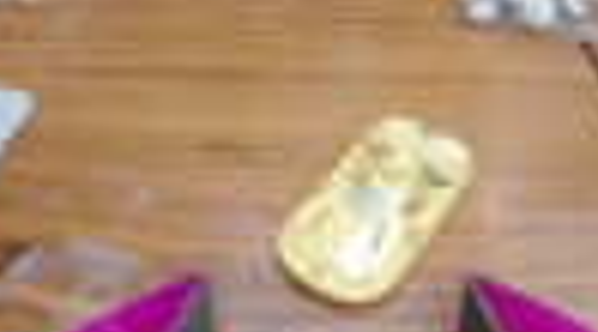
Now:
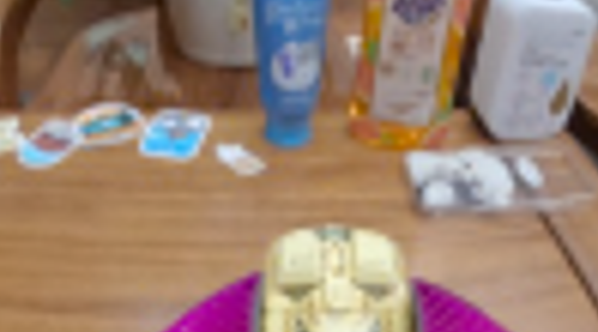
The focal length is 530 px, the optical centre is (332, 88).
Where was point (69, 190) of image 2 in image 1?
out of view
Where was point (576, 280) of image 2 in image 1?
out of view
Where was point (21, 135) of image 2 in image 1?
out of view
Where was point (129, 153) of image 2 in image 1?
out of view
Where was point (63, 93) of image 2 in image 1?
out of view
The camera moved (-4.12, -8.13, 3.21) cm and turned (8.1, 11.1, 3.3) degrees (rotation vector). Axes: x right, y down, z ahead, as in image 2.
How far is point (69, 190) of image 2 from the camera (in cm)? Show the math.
Match in image 1: out of view, so can't triangulate
Estimated depth ~ 34.2 cm
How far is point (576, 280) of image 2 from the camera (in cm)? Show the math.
Match in image 1: out of view, so can't triangulate
Estimated depth ~ 30.2 cm
